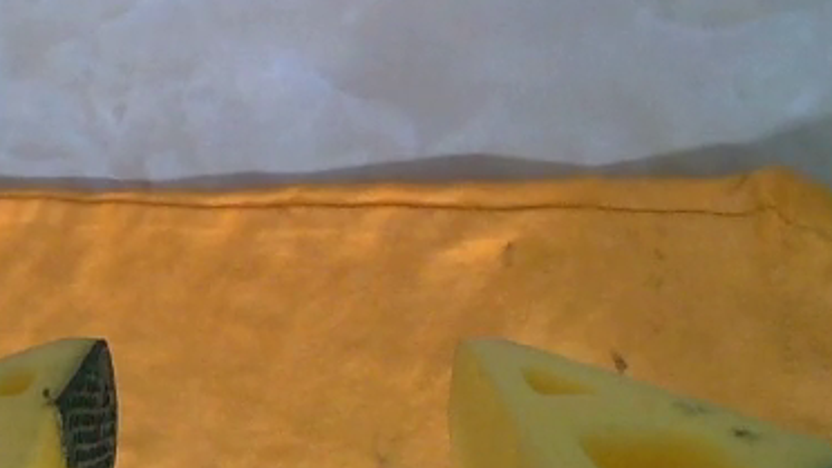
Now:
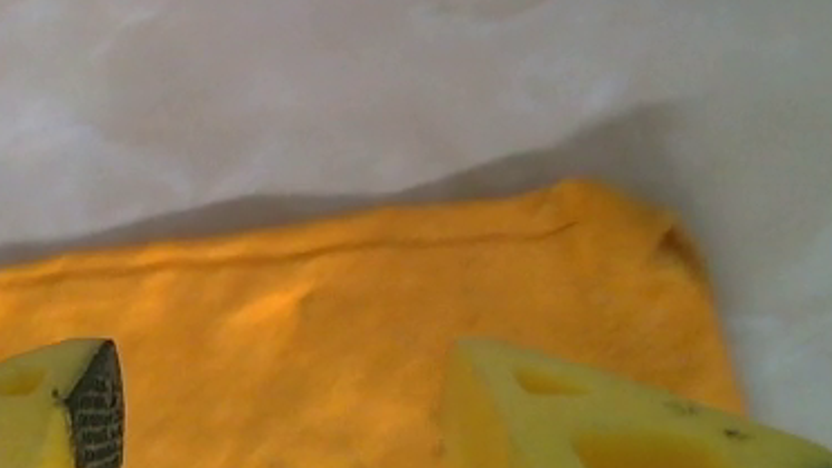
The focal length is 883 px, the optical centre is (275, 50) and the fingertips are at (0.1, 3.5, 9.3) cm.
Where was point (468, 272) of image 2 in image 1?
[663, 239]
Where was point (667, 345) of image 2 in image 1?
out of view
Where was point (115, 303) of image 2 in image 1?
[335, 232]
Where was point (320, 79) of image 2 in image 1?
[547, 61]
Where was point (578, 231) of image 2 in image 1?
[767, 215]
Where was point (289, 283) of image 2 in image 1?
[498, 230]
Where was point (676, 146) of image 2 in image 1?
out of view
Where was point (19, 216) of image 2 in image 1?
[253, 150]
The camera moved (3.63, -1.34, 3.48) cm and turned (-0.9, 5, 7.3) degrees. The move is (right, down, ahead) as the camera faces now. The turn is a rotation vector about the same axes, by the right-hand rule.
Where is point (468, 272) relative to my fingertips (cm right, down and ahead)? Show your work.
In image 1: (663, 239)
Lens distortion: small
Without the rotation = (663, 239) rotated by (0.9, -5, -7.3) degrees = (592, 174)
Disparity in x = 592 − 468 = 124 px
Pixels from centre = 592 − 275 = 317 px
Depth = (focal length × move right − pixels from centre × move ahead) ÷ disparity = (883 × 3.63 − 317 × 3.48) ÷ 124 = (3205.29 − 1103.16) ÷ 124 = 2102.13 ÷ 124 = 17.0 cm
Right of the camera = (x − centre x) × depth ÷ focal length = (468 − 275) × 17.0 ÷ 883 = 3.7 cm
Down from the camera = (y − centre y) × depth ÷ focal length = (272 − 50) × 17.0 ÷ 883 = 4.3 cm
Offset = (right, down, depth) − fingertips = (3.7, 4.3, 17.0) − (0.1, 3.5, 9.3) = (3.6, 0.8, 7.7) cm
If I closed now, would that point be between the fingertips? no
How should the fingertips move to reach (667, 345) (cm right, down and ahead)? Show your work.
In image 1: out of view, so can't triangulate
Depth by eye ≈ 15.8 cm
Right of the camera = (x − centre x) × depth ÷ focal length = (667 − 275) × 15.8 ÷ 883 = 7.0 cm
Down from the camera = (y − centre y) × depth ÷ focal length = (345 − 50) × 15.8 ÷ 883 = 5.3 cm
Offset = (right, down, depth) − fingertips = (7.0, 5.3, 15.8) − (0.1, 3.5, 9.3) = (6.9, 1.8, 6.5) cm
If I closed now, would that point be between the fingertips? no
